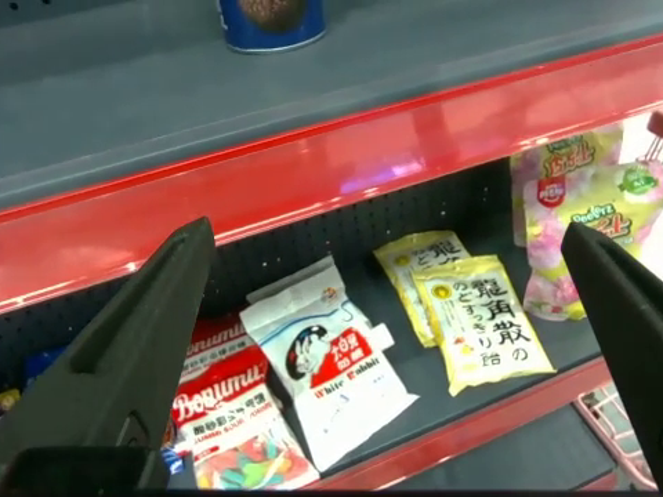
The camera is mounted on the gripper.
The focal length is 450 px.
Q1. The point at (474,405) or the point at (359,274): which one is nearer the camera? Reply in plain English.
A1. Comparing the point at (474,405) with the point at (359,274), the nearer to the camera is the point at (474,405).

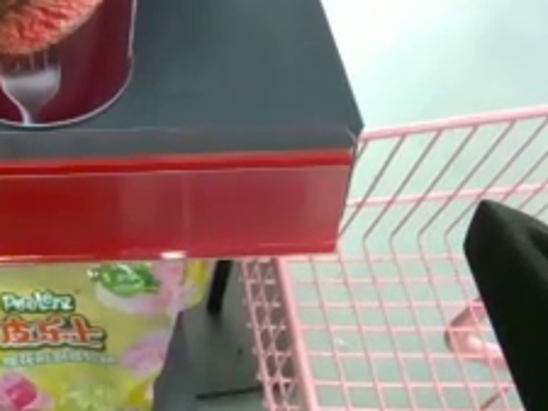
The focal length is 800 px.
Q2. The point at (183,59) or the point at (432,69): which one is nearer the camera? Reply in plain English.
A2. Comparing the point at (183,59) with the point at (432,69), the nearer to the camera is the point at (183,59).

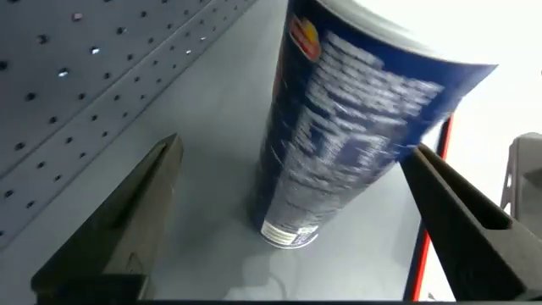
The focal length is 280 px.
Q3. The point at (87,190) or the point at (434,204): which one is nearer the camera? Reply in plain English.
A3. Comparing the point at (87,190) with the point at (434,204), the nearer to the camera is the point at (434,204).

